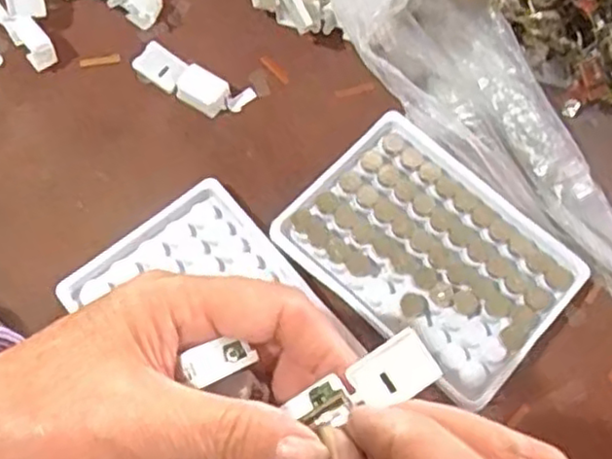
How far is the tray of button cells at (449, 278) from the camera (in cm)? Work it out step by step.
Opposite edges: (325, 171), (534, 345)
Actual size ≈ 13.5 cm
Size in the image = √((534 − 325)² + (345 − 171)²) = 272 px
Focal length ≈ 680 px
Distance from the camera = focal length × actual size / size in the image = 680 × 13.5 / 272 = 33.8 cm
